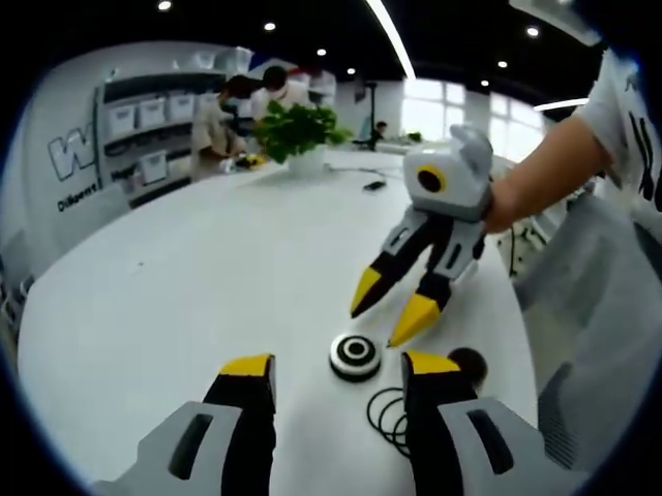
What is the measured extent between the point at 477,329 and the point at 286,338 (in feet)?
0.654

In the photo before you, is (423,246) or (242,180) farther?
(242,180)

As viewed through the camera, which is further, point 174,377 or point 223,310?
point 223,310

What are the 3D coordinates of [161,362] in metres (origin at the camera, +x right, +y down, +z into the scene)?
(-0.172, 0.107, 0.147)

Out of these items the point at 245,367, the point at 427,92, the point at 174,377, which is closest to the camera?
the point at 245,367

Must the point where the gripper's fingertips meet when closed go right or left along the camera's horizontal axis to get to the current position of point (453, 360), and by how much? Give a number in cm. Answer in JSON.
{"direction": "right", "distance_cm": 9.3}

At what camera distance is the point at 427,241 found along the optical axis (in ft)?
0.689

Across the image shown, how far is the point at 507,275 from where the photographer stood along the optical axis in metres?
0.270

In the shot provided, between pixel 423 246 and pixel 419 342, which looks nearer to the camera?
pixel 419 342

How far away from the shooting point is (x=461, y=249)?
164mm

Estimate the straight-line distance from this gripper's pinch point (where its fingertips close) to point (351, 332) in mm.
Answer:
87

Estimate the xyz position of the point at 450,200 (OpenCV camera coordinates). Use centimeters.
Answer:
(9.8, -4.6, 16.7)

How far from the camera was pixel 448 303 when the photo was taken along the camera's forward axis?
9.02 inches

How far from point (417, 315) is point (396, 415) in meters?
0.081

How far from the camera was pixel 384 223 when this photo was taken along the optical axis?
0.417 meters

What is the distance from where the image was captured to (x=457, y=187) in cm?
15.4

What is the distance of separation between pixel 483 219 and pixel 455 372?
0.156 metres

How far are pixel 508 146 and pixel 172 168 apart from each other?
5.560 metres

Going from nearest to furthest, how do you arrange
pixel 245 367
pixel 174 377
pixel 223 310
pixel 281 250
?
pixel 245 367 → pixel 174 377 → pixel 223 310 → pixel 281 250

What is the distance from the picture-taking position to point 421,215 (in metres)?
0.212

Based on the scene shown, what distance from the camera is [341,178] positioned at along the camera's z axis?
768mm

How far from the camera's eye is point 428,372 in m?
0.080

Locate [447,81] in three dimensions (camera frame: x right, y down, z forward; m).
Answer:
(2.291, -3.554, 3.029)

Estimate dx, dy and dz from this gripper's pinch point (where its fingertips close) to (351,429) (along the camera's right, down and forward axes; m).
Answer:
(0.007, 0.066, 0.004)

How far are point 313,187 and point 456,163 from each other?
0.548 meters

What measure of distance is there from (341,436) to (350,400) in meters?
0.031

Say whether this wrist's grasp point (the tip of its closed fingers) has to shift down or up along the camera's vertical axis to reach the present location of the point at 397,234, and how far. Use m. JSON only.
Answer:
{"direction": "up", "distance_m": 0.079}
